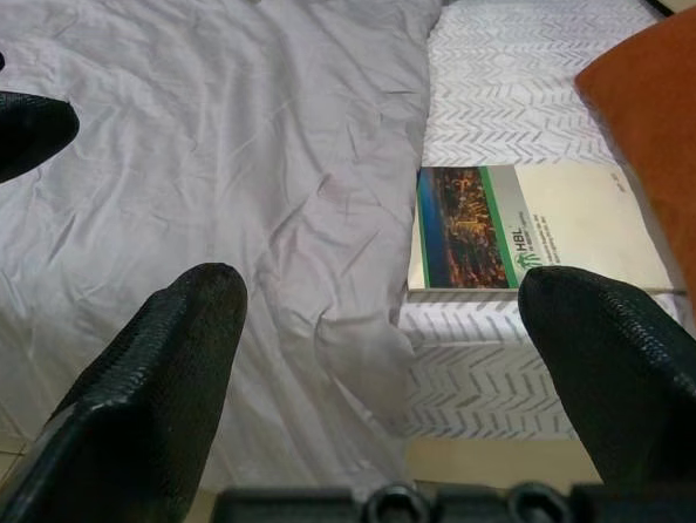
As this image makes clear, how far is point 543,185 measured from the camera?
1.825ft

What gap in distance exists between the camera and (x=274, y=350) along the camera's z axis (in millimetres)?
431

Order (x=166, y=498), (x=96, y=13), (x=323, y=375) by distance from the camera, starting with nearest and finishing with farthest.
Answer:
(x=166, y=498) < (x=323, y=375) < (x=96, y=13)

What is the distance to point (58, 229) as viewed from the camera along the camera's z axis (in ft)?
1.723

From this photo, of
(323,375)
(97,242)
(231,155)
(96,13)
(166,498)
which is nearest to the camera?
(166,498)

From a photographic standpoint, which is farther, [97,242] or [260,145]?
[260,145]

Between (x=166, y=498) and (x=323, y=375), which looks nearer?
(x=166, y=498)

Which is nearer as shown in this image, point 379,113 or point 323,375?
point 323,375

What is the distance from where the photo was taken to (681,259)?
0.432 meters

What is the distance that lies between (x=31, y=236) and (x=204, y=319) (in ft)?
1.800

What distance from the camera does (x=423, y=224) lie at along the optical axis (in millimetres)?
518

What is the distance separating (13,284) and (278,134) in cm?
34.8

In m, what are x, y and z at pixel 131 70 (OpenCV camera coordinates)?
(-0.383, -0.337, 0.834)

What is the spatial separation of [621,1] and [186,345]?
46.99 inches

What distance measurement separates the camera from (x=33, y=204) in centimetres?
56.1

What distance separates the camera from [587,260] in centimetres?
47.1

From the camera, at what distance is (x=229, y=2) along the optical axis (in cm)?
102.7

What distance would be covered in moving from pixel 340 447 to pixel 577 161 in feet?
1.453

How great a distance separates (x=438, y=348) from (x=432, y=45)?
65.2 cm

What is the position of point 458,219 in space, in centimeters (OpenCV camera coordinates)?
(12.1, -4.6, 52.1)

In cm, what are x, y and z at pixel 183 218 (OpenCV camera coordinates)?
(-18.0, -4.7, 51.9)

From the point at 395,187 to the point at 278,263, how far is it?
0.163 metres

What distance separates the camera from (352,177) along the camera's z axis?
548 mm
